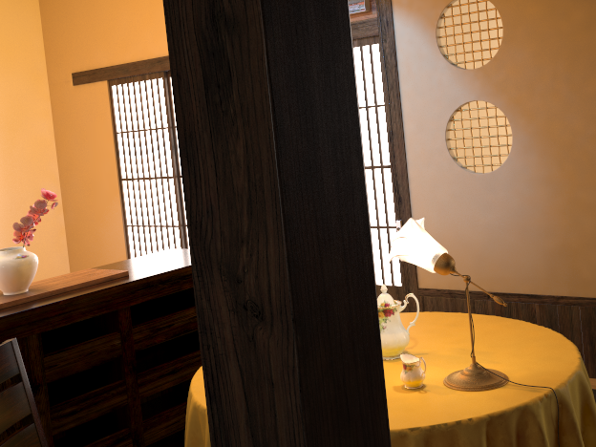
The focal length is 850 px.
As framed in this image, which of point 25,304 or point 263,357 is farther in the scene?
point 25,304

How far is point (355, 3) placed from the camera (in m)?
5.14

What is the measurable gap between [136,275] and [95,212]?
3.78 m

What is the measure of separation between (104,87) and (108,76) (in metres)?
0.11

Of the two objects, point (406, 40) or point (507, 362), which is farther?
point (406, 40)

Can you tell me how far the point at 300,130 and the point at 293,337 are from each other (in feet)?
0.51

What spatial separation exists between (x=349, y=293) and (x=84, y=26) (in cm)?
663

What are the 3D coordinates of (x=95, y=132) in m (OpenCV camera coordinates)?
(-1.67, -0.75, 6.97)

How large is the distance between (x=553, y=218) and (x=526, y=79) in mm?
767

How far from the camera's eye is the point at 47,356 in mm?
3108

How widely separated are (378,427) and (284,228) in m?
0.21

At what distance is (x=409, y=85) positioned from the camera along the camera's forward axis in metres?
5.01

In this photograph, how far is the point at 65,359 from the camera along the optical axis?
10.4ft

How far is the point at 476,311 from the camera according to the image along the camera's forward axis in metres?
4.98

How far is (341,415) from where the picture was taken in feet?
2.23

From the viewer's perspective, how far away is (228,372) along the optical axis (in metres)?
0.69

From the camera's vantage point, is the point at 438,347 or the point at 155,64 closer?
the point at 438,347

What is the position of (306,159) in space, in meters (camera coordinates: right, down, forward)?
(0.01, -0.05, 0.65)

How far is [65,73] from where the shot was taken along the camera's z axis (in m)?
7.11

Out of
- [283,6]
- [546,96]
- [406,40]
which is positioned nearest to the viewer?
[283,6]

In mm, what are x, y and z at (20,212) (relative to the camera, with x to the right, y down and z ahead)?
(-2308, -95, 7099)

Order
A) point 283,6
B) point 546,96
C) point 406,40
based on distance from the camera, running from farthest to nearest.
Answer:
point 406,40 → point 546,96 → point 283,6

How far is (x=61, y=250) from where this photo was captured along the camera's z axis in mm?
7410
